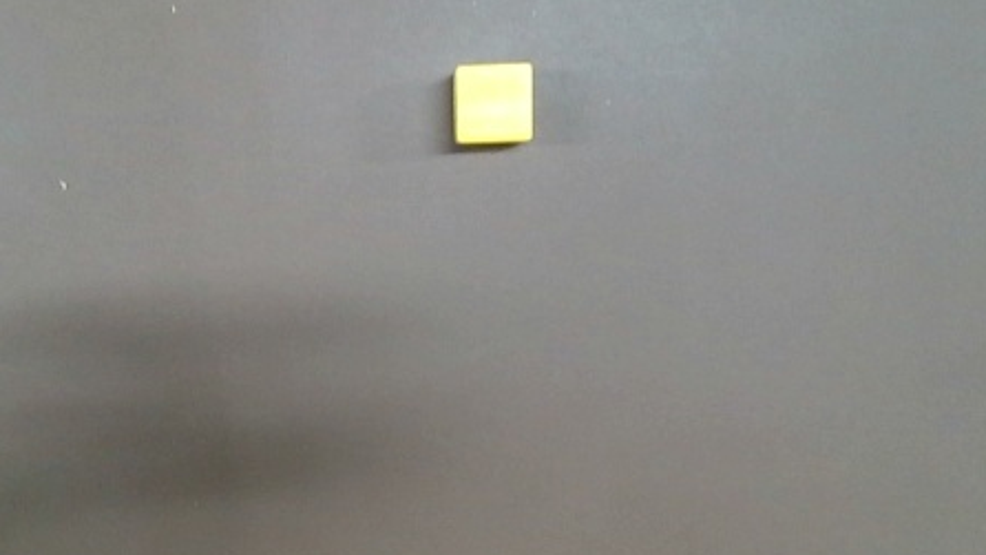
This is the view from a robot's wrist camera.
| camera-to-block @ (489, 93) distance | 56.1 cm |
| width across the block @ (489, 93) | 5.1 cm |
